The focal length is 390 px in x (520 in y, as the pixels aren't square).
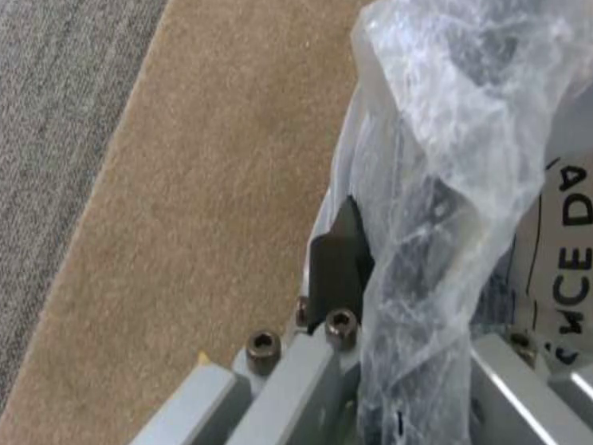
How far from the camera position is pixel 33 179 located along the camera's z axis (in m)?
0.433

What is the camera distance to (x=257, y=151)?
405 millimetres

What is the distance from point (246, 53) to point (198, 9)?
7.1 cm

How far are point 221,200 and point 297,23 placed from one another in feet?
0.553

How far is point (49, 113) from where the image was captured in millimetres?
446

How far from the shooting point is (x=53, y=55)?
45.9 cm

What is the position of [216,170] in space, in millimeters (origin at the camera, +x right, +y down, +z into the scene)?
(-81, -40, 406)

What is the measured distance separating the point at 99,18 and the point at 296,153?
10.43 inches

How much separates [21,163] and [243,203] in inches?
9.76

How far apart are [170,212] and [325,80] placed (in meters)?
0.189

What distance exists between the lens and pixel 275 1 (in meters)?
0.437

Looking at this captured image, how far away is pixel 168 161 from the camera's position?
413 millimetres

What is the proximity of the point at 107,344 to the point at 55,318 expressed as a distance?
0.058 meters

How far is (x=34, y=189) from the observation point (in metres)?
0.431

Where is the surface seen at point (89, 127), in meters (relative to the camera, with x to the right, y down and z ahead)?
(-0.223, -0.077, 0.438)

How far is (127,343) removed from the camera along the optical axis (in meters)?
0.383

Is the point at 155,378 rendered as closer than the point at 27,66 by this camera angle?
Yes

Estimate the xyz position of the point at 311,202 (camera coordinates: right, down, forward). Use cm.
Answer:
(1.6, -1.5, 39.0)

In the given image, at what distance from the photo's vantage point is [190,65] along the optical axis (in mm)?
431
